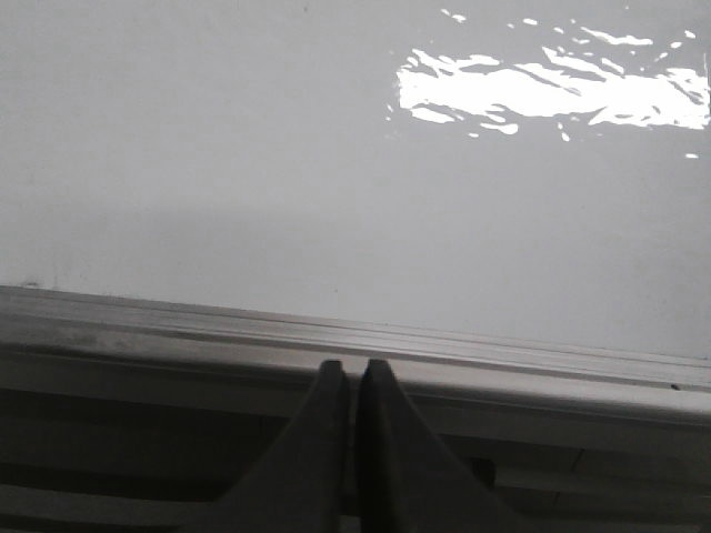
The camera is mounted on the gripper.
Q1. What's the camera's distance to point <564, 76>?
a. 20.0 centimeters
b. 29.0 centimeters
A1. a.

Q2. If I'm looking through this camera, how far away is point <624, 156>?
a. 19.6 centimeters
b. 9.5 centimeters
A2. a.

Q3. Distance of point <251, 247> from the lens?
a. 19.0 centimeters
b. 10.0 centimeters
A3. a.

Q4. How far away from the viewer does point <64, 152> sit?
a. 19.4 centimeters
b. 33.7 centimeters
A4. a.

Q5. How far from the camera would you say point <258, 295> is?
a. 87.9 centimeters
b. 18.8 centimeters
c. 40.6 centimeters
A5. b.

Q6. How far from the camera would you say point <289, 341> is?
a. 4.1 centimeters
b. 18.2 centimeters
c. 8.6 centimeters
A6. b.

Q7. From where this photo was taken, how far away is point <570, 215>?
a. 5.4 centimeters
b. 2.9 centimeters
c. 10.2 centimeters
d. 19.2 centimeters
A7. d.

